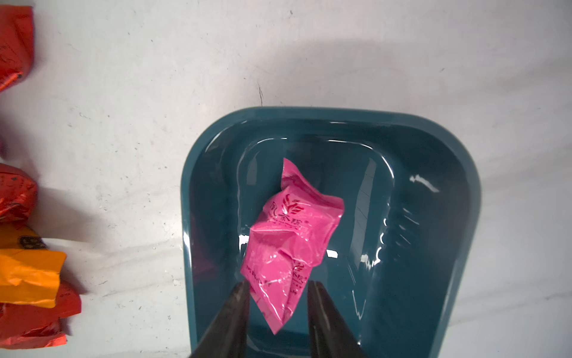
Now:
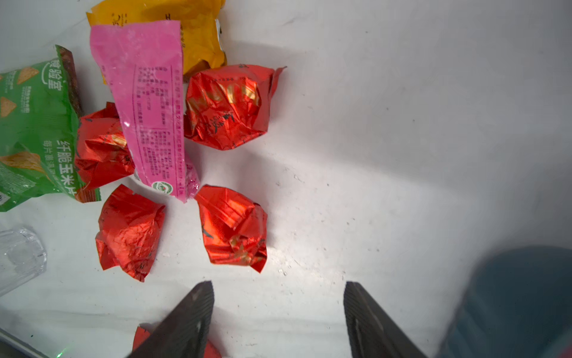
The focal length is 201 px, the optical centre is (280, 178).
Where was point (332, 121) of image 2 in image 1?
[91, 53]
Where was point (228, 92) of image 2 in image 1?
out of view
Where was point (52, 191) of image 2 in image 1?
out of view
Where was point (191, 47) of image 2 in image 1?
out of view
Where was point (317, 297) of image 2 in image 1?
[136, 223]
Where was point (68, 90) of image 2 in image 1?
out of view
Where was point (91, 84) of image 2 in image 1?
out of view
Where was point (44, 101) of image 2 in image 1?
out of view
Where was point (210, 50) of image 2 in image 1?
out of view
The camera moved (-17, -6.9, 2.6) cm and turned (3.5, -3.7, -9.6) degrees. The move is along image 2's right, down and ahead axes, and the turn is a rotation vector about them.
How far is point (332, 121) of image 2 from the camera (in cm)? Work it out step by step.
In image 1: (91, 53)
Lens distortion: small, but non-square pixels can throw off triangulation
Depth by eye ≈ 15.7 cm
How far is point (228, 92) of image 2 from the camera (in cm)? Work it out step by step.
In image 1: out of view, so can't triangulate
Depth by eye ≈ 13.0 cm
